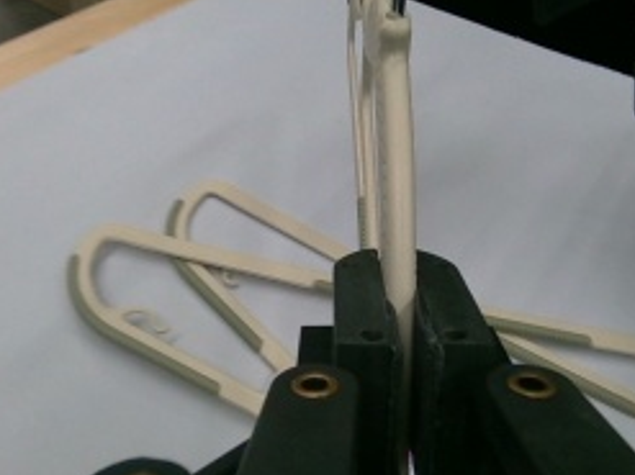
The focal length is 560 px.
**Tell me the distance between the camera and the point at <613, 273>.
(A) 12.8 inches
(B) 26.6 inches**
A

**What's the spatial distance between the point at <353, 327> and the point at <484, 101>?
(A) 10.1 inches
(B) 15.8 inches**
B

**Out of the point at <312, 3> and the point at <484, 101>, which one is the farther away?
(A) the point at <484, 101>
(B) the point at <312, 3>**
B

